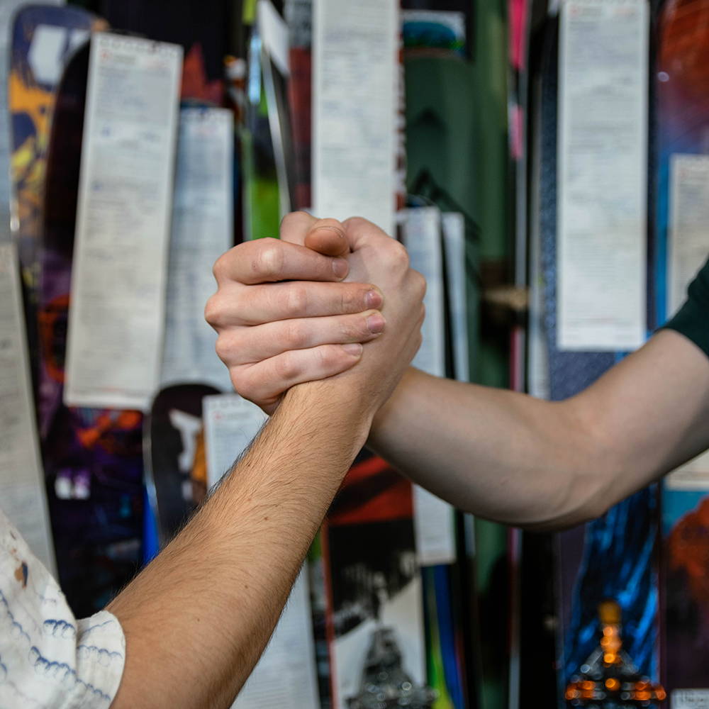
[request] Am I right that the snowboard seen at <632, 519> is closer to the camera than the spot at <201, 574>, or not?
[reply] no
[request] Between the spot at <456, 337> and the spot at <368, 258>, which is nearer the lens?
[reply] spot at <368, 258>
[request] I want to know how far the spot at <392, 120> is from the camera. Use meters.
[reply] 2.03
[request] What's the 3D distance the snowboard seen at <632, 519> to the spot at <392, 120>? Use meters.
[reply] 0.81
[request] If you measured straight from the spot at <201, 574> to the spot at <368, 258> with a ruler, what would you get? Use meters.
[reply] 0.47
